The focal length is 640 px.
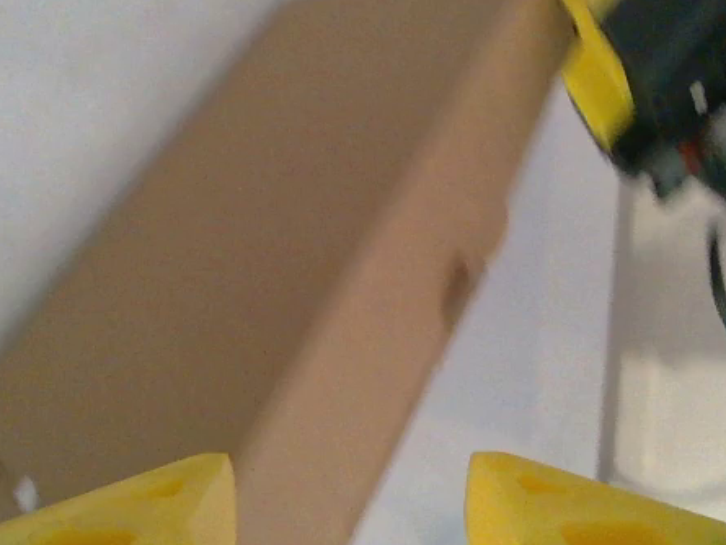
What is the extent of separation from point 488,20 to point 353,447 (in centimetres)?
16.4

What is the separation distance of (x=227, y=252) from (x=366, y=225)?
0.06 meters

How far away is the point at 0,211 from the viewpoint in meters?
0.27

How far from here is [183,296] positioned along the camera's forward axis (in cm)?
22.6

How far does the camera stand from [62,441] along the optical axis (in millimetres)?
208

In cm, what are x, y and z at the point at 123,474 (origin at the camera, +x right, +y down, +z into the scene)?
(-7.0, 5.8, 18.6)

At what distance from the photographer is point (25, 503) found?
19.7cm

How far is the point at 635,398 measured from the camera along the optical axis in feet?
2.35

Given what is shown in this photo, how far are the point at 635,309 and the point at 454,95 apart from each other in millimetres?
575

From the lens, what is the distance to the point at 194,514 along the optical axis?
0.07 meters

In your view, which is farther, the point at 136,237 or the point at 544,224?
the point at 544,224

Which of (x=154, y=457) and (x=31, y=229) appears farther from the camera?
(x=31, y=229)

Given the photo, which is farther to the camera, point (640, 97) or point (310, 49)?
point (310, 49)

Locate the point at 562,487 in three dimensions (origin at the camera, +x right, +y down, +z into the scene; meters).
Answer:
(0.024, 0.026, 0.080)

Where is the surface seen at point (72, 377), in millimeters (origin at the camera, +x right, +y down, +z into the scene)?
(-104, 38, 227)

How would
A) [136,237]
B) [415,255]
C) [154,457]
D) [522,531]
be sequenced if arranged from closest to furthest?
[522,531] → [154,457] → [415,255] → [136,237]

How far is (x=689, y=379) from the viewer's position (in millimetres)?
680

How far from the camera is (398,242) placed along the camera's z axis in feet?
0.67

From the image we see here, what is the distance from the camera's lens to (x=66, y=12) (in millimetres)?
280

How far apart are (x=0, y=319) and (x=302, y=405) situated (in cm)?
16.7

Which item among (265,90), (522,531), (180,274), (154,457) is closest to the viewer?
(522,531)

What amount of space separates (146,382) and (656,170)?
231 mm

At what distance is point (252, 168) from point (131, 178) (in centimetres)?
8.6
